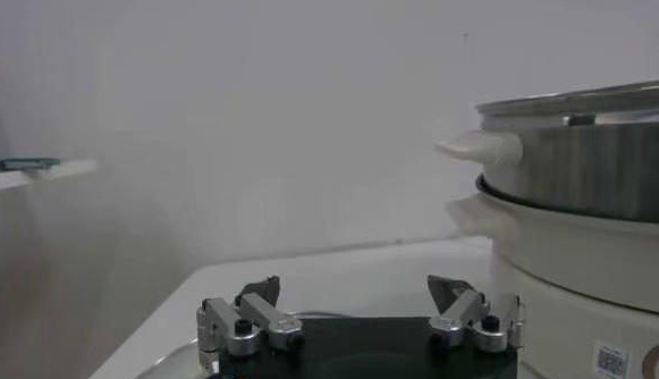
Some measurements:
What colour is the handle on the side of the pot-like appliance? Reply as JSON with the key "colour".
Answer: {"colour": "white"}
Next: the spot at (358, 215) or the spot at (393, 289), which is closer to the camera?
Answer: Comparing the spot at (358, 215) with the spot at (393, 289), the nearer to the camera is the spot at (393, 289).
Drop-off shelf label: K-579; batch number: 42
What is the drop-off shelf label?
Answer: The drop-off shelf label is K-579.
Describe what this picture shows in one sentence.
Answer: A two-fingered gripper faces a white table against a pale wall, with a white and metal cooking pot or steamer on the right.
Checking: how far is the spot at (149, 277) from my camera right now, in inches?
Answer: The depth of the spot at (149, 277) is 26.8 in.
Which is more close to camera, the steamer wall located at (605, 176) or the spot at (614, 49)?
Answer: In the comparison between the steamer wall located at (605, 176) and the spot at (614, 49), the closer to the camera is the steamer wall located at (605, 176).
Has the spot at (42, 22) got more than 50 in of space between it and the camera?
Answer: no
